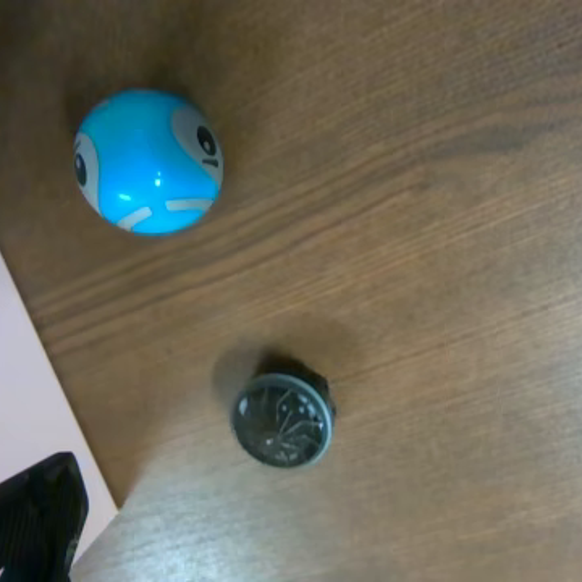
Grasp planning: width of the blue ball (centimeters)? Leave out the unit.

5.8

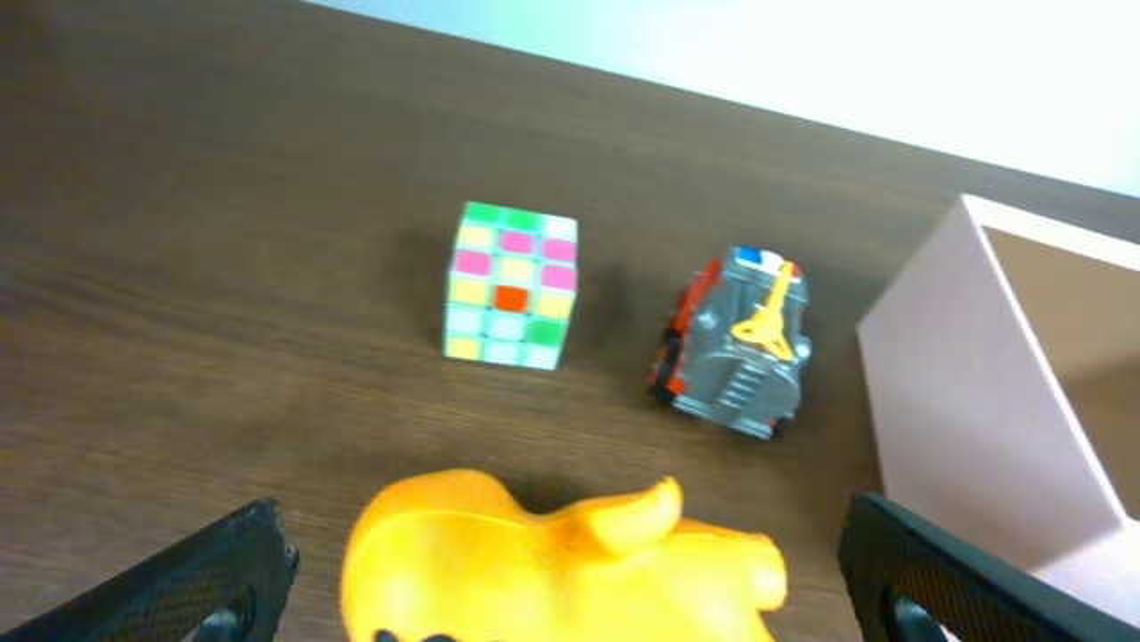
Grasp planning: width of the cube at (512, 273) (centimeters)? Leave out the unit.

5.5

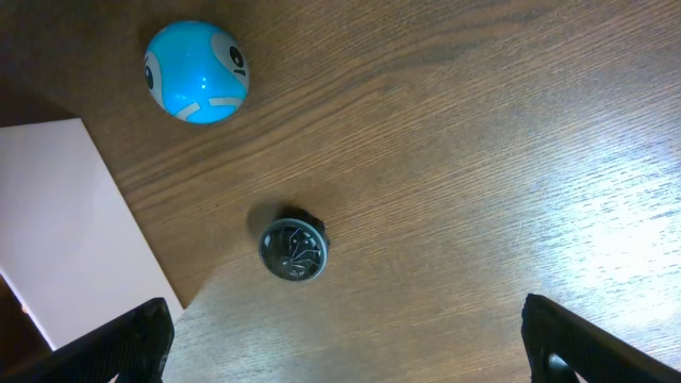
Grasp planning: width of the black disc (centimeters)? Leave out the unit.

5.2

